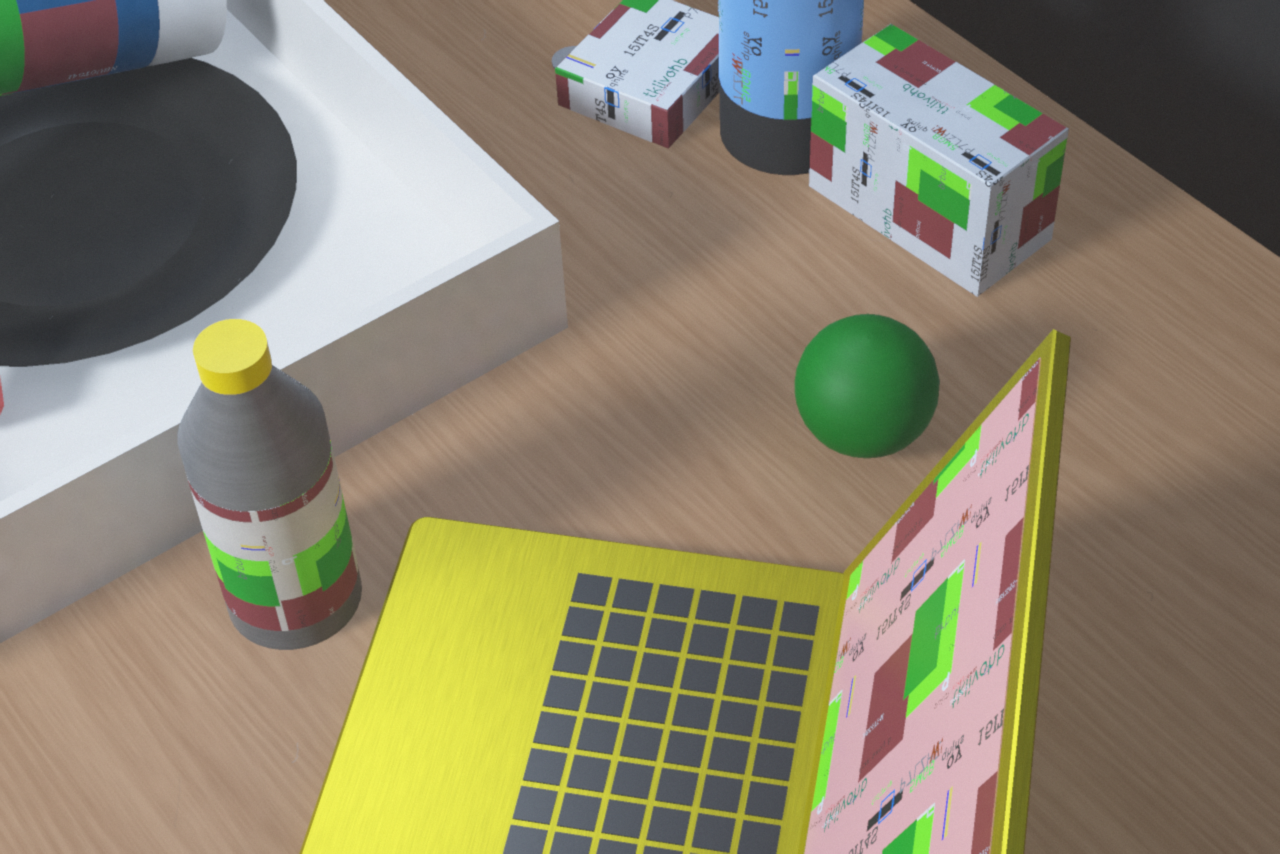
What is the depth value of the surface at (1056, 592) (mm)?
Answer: 980
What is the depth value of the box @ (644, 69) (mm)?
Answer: 1188
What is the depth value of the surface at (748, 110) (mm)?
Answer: 1144
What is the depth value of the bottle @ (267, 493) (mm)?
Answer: 891
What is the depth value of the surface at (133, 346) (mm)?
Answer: 1097
